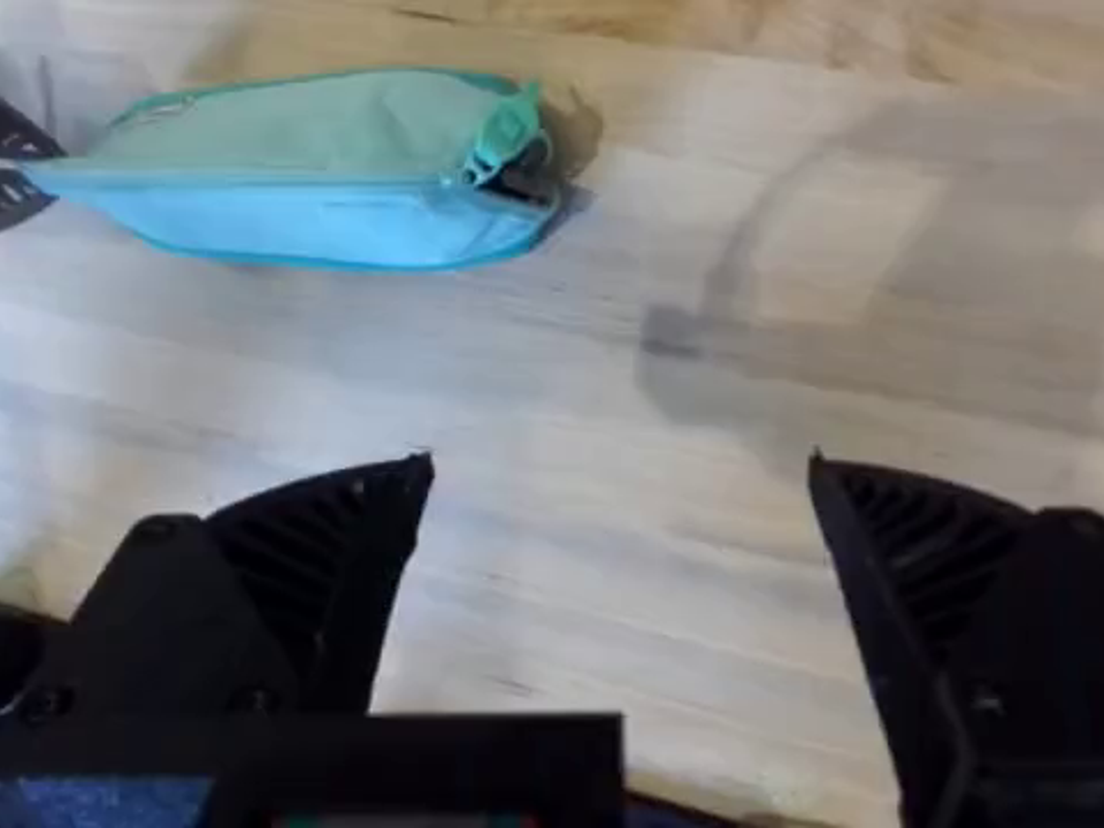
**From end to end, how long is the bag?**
Around 8.7 inches

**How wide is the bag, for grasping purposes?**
Around 3.2 inches

